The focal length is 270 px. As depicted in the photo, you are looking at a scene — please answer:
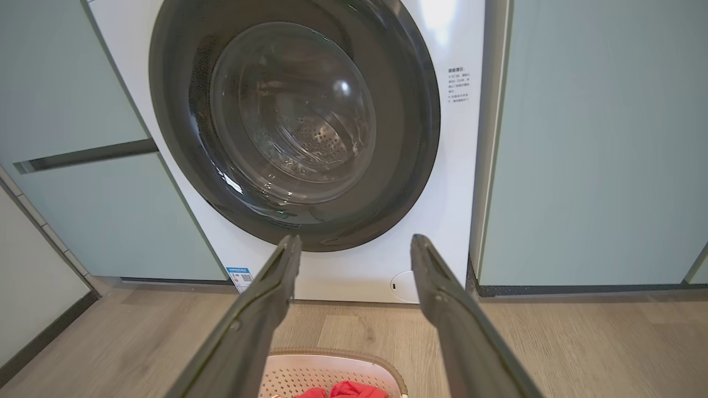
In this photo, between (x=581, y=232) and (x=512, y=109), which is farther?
(x=581, y=232)

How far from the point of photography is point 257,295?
0.263ft

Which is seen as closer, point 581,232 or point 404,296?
point 581,232

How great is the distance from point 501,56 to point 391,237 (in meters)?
0.364

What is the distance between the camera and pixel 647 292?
614mm

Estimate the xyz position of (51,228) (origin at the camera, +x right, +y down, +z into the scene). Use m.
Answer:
(-0.929, 0.095, 0.797)

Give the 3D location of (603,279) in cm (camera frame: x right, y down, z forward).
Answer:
(54.3, 17.9, 56.4)

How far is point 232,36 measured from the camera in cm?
41.4

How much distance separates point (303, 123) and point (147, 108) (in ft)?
0.989

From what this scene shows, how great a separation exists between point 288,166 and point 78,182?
0.576 meters

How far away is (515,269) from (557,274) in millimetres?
91

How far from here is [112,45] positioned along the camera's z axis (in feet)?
1.494

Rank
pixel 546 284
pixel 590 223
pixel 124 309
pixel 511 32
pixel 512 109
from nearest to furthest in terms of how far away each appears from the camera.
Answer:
pixel 511 32 < pixel 512 109 < pixel 590 223 < pixel 546 284 < pixel 124 309

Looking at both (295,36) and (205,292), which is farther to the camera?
(205,292)

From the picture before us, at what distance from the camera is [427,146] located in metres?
0.418

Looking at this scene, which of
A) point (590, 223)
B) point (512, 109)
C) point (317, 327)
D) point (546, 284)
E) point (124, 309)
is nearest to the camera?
point (512, 109)

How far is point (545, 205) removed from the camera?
1.629 feet

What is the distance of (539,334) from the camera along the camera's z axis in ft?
1.923

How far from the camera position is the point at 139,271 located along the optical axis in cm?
83.4

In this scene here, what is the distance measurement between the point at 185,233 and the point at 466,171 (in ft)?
2.229

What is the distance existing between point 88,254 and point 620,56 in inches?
53.50

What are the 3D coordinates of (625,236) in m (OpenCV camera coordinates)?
(0.530, 0.077, 0.504)

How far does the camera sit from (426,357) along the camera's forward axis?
582mm
